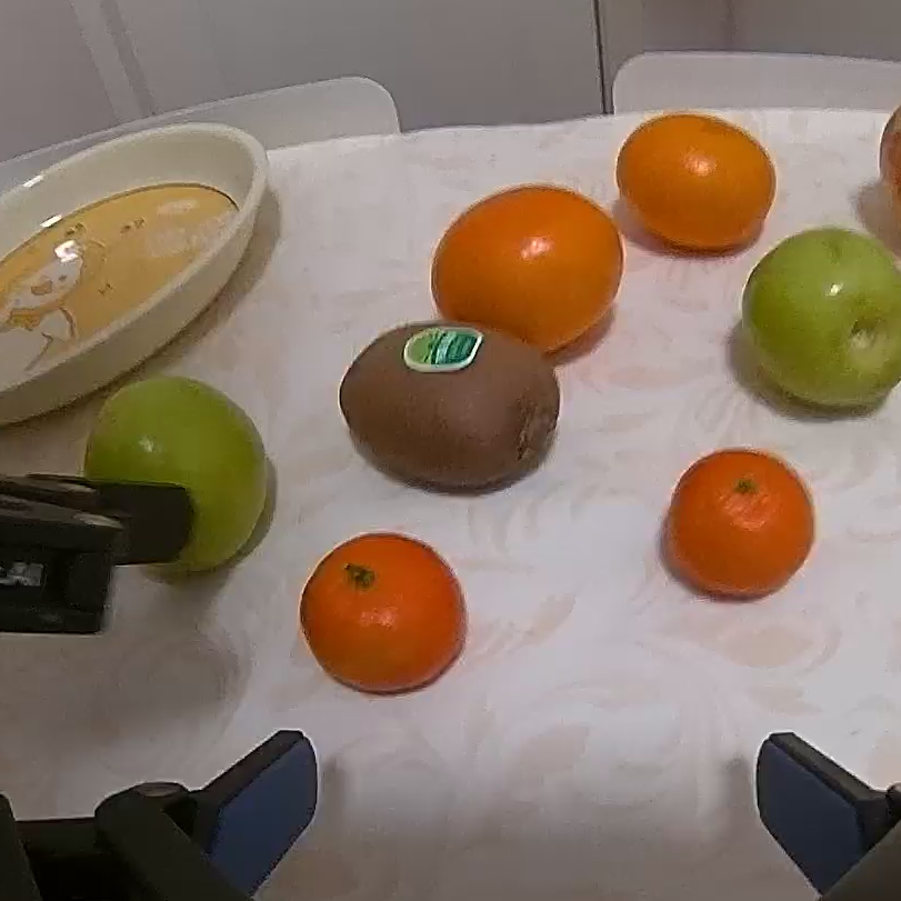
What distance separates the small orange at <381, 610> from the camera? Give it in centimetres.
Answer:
18.7 cm
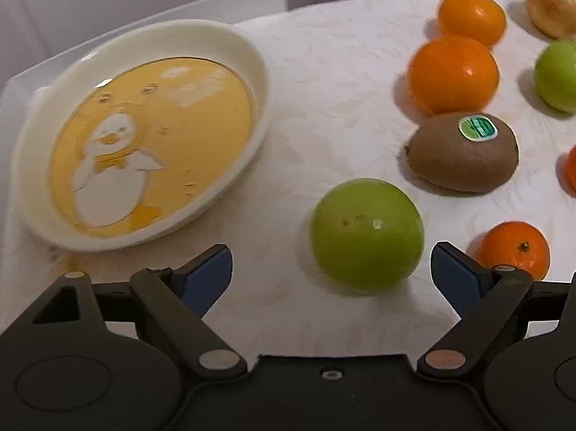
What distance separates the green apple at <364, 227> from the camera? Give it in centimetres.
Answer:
15.9 cm
